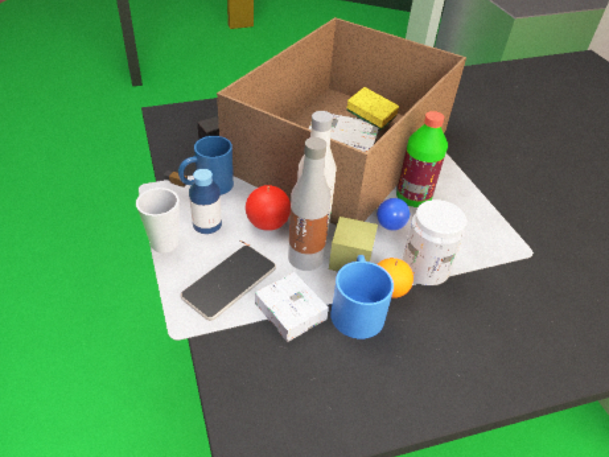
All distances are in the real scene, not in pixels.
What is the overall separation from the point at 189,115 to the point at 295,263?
0.507 metres

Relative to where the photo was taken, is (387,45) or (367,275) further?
(387,45)

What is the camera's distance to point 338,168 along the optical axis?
0.902 m

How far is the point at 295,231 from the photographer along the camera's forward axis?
0.851 metres

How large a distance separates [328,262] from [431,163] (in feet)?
0.817

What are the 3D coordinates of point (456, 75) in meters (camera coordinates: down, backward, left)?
(-0.297, -1.099, -0.295)

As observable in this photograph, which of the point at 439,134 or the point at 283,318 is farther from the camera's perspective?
the point at 439,134

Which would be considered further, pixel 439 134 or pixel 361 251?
pixel 439 134

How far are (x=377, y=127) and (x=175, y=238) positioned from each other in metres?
0.515

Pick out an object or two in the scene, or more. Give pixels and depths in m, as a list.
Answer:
- cup (160,223): 0.854 m
- block (352,242): 0.866 m
- box (291,307): 0.808 m
- jar (433,241): 0.822 m

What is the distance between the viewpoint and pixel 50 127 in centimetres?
263.2

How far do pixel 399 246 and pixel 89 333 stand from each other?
1258mm

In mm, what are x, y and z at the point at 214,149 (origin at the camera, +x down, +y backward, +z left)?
(-148, -1030, 169)

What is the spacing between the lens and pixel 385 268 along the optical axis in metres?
0.841

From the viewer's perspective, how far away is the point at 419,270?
870mm

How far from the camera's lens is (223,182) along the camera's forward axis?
101.0 cm

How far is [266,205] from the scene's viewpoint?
913mm

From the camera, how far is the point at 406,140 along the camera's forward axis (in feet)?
3.277
